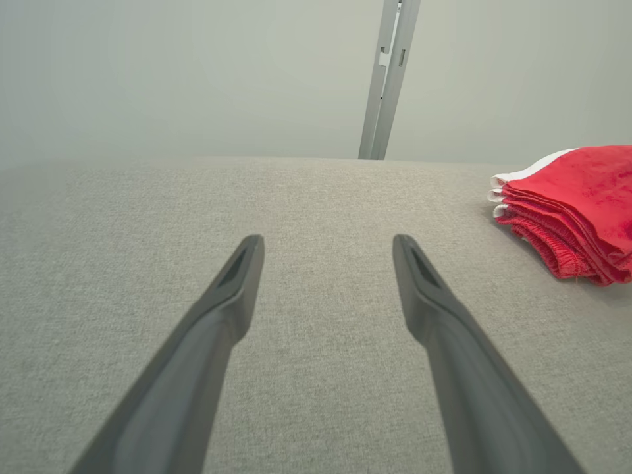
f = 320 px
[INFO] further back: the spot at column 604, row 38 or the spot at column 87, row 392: spot at column 604, row 38
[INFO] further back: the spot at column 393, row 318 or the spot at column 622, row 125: spot at column 622, row 125
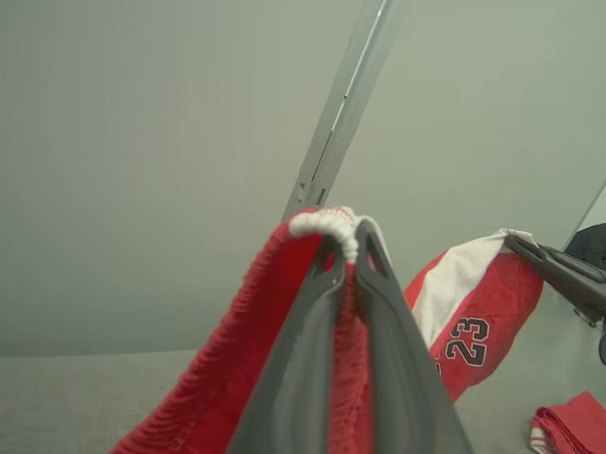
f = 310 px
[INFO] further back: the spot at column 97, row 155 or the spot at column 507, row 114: spot at column 507, row 114
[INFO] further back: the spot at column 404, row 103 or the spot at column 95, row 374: spot at column 404, row 103
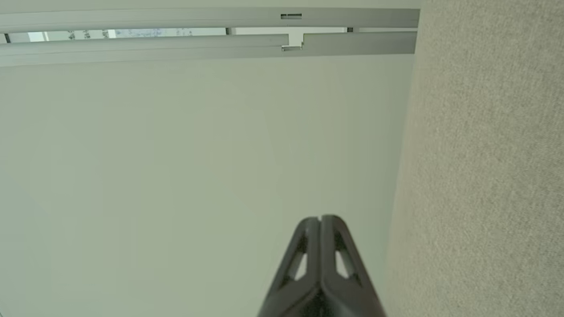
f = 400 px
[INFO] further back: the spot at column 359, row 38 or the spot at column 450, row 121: spot at column 359, row 38
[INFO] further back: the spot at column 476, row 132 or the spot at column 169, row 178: spot at column 169, row 178
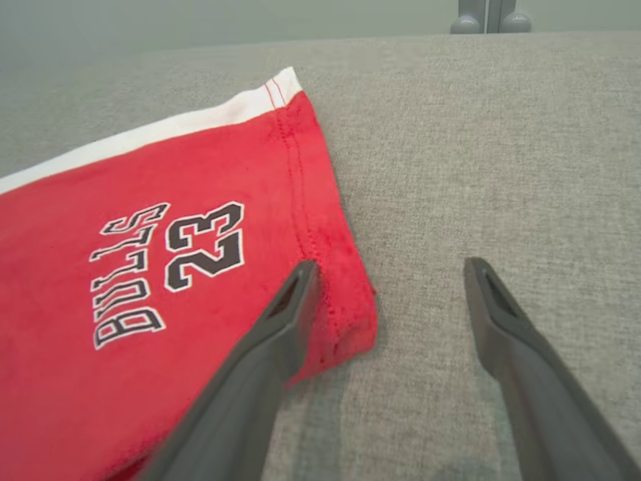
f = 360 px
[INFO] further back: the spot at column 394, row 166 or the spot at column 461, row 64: spot at column 461, row 64
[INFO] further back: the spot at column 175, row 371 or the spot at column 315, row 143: spot at column 315, row 143
